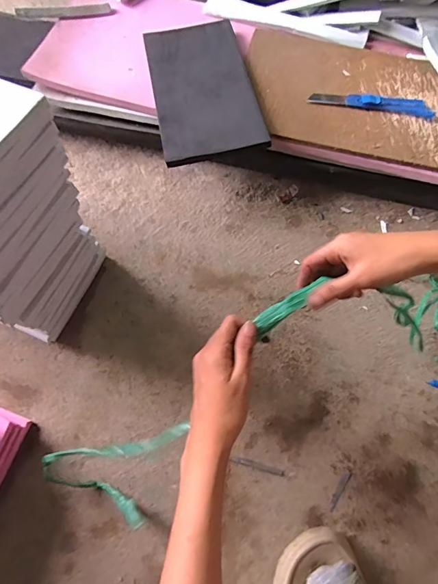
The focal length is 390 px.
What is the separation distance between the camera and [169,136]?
57.3cm

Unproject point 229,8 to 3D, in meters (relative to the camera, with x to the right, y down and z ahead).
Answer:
(0.019, -0.506, 0.702)

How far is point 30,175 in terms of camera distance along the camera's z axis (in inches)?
14.33

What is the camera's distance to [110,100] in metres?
0.63

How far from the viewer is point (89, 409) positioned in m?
0.55

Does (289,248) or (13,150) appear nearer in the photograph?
(13,150)

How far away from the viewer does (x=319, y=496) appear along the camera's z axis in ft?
1.66

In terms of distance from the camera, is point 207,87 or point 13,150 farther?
point 207,87

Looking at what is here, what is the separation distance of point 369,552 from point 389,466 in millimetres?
105

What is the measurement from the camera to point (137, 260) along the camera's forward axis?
62.2 centimetres

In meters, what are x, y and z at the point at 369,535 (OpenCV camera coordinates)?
(0.187, 0.303, 0.491)

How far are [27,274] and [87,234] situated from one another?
0.374ft

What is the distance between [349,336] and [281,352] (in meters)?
0.10

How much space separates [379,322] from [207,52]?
1.670 feet

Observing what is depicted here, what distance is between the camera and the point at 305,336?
22.95 inches

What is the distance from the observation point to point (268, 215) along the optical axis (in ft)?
2.17

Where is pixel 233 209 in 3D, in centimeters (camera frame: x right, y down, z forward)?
(2.5, -13.9, 66.3)

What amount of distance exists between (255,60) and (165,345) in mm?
480

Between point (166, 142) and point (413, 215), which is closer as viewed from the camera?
point (166, 142)

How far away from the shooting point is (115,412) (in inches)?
21.47

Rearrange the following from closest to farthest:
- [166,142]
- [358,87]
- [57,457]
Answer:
[57,457], [166,142], [358,87]

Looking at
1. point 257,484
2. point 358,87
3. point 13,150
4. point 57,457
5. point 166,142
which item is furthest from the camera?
point 358,87

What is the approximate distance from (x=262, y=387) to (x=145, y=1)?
70.2 centimetres
